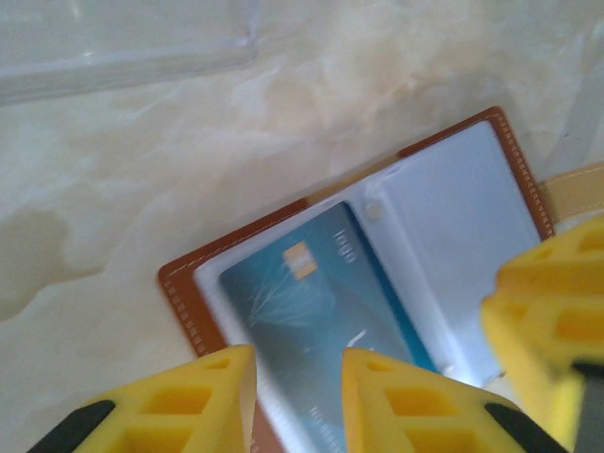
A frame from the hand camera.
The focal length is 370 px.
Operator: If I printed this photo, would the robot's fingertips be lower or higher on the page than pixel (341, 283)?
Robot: lower
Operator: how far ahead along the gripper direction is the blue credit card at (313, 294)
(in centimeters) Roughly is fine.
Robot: 4 cm
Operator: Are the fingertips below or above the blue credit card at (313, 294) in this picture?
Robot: below
